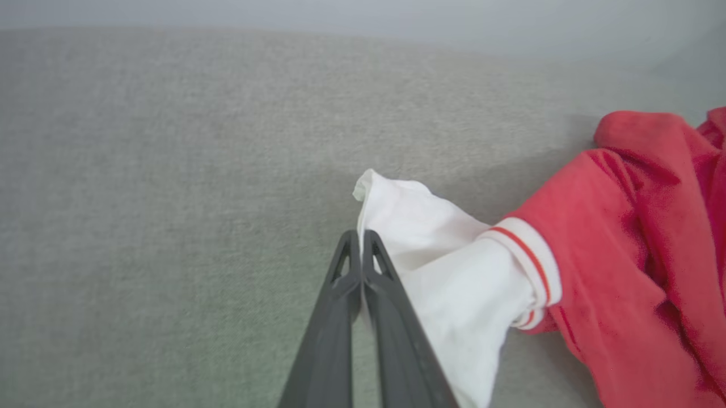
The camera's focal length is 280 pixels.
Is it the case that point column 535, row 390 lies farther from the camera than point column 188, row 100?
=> No
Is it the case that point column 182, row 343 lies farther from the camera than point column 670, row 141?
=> No
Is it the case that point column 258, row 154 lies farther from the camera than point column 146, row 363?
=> Yes
